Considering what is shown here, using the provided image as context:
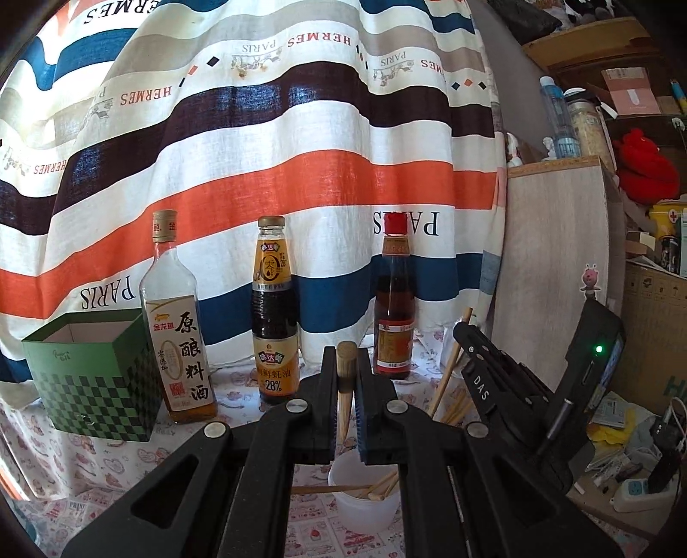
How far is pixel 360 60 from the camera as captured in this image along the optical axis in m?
0.279

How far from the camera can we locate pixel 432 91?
0.988 ft

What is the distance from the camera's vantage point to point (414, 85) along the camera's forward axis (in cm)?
30.2

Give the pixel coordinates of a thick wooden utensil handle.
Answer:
(345,358)

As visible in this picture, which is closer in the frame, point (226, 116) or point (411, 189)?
point (226, 116)

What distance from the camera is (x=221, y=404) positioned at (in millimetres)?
311

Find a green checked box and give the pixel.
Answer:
(92, 373)

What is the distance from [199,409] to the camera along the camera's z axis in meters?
0.268

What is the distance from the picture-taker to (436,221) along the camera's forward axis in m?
0.347

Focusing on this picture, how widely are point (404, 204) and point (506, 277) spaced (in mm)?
201

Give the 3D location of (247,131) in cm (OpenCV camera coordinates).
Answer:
(-12.1, -19.8, 27.8)

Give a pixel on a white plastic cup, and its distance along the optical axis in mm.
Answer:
[365,506], 208 mm

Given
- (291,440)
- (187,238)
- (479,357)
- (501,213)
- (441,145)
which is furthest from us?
(501,213)

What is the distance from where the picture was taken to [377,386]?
3.50 inches

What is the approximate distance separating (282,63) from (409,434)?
15.33 inches

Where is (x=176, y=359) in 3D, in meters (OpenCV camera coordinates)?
(-0.186, 0.081, 0.246)

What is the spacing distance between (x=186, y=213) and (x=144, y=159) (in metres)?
0.118

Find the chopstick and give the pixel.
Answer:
(451, 365)

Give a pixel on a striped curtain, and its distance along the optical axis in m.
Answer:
[257,150], 0.290 m

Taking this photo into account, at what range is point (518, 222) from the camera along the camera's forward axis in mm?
333

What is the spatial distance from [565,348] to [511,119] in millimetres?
413

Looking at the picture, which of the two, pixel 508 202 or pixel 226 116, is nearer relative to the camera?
pixel 226 116
